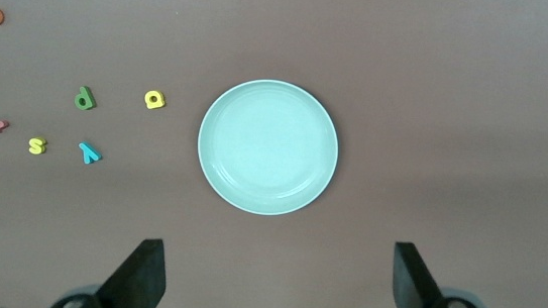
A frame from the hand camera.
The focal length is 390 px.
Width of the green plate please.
20.0 cm

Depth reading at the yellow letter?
57.2 cm

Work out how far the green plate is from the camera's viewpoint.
57.2 cm

